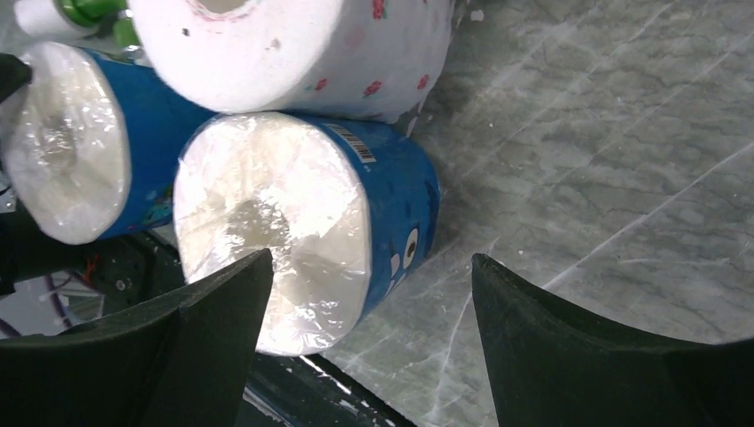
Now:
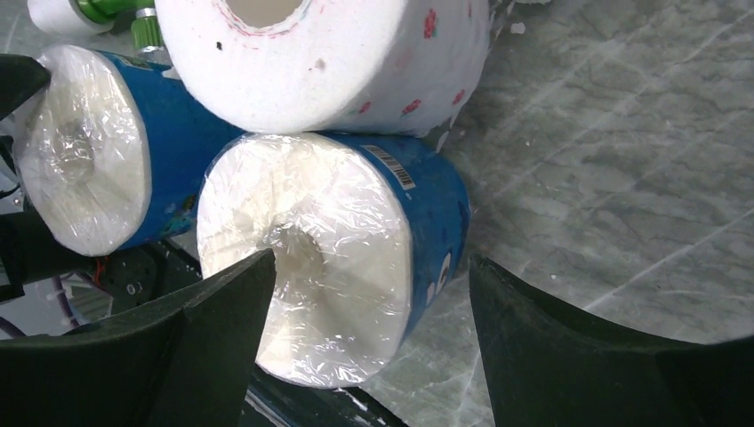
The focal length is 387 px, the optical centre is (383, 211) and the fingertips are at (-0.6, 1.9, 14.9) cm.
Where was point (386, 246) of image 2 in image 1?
[345, 214]
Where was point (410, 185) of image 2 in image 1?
[370, 159]
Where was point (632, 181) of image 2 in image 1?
[589, 156]
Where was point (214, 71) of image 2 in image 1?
[183, 56]
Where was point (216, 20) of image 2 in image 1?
[182, 8]
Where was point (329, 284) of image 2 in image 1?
[295, 254]
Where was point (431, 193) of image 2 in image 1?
[395, 170]
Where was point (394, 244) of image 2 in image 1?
[352, 211]
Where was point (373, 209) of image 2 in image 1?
[332, 179]
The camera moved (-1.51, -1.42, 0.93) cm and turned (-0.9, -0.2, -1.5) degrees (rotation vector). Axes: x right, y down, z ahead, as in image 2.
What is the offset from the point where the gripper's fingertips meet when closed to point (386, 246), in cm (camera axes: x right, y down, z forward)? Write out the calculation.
Match in image 1: (345, 214)
Lens distortion: small
Corrected for the turn = (345, 214) rotated by (0.9, 0.2, 1.5) degrees = (346, 207)
Shift in x = 346 - 386 = -40 px
Pixels from centre = 346 - 383 = -37 px
Depth = (focal length * move right - pixels from centre * move ahead) / shift = (387 * (-1.51) - (-37) * 0.93) / (-40) = (-584.37 - (-34.41)) / (-40) = -549.96 / (-40) = 13.7 cm
Right of the camera = (x - centre x) * depth / focal length = (386 - 383) * 13.7 / 387 = 0.1 cm
Down from the camera = (y - centre y) * depth / focal length = (246 - 211) * 13.7 / 387 = 1.2 cm
Offset = (right, down, depth) - fingertips = (0.1, 1.2, 13.7) - (-0.6, 1.9, 14.9) = (0.7, -0.7, -1.2) cm
Would the fingertips close on that exact spot? maybe
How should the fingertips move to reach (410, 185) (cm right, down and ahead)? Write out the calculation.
Match in image 1: (370, 159)
Lens distortion: small
Corrected for the turn = (370, 159) rotated by (0.9, 0.2, 1.5) degrees = (373, 152)
Shift in x = 373 - 410 = -37 px
Pixels from centre = 373 - 383 = -10 px
Depth = (focal length * move right - pixels from centre * move ahead) / shift = (387 * (-1.51) - (-10) * 0.93) / (-37) = (-584.37 - (-9.3)) / (-37) = -575.07 / (-37) = 15.5 cm
Right of the camera = (x - centre x) * depth / focal length = (410 - 383) * 15.5 / 387 = 1.1 cm
Down from the camera = (y - centre y) * depth / focal length = (185 - 211) * 15.5 / 387 = -1.0 cm
Offset = (right, down, depth) - fingertips = (1.1, -1.0, 15.5) - (-0.6, 1.9, 14.9) = (1.7, -2.9, 0.6) cm
Would the fingertips close on that exact spot? no
